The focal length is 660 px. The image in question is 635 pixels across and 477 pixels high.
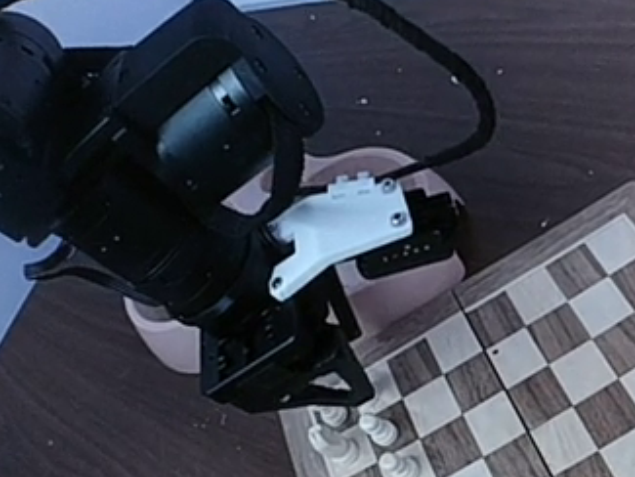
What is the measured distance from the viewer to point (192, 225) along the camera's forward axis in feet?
0.948

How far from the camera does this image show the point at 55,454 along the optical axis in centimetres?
58.1

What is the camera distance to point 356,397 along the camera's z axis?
361mm

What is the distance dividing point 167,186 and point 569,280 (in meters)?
0.249

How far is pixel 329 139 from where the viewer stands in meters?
0.629

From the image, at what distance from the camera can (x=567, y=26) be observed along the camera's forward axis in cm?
55.1

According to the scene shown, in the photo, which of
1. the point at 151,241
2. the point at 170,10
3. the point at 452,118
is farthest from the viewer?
the point at 170,10

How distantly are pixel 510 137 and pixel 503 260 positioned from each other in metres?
0.138

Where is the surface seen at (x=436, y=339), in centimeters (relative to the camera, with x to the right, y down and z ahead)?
(7.4, 6.4, 41.0)

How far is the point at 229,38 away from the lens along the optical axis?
234 mm

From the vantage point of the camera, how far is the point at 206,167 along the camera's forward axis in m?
0.254

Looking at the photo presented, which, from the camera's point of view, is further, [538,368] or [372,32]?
[372,32]

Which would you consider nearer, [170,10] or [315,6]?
[315,6]

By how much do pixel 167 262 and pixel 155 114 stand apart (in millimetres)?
72

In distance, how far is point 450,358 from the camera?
1.303ft

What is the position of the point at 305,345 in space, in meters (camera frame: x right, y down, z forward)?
(-0.006, 0.050, 0.310)

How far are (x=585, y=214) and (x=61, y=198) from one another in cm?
31.5

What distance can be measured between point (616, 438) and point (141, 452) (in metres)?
0.376

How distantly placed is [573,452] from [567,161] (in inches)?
9.11

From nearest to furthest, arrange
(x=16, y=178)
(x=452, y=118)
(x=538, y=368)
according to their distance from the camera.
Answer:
(x=16, y=178) < (x=538, y=368) < (x=452, y=118)

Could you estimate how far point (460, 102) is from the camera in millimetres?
564

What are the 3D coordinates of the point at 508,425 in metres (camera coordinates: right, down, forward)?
(0.105, 0.105, 0.351)

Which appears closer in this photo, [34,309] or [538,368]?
[538,368]
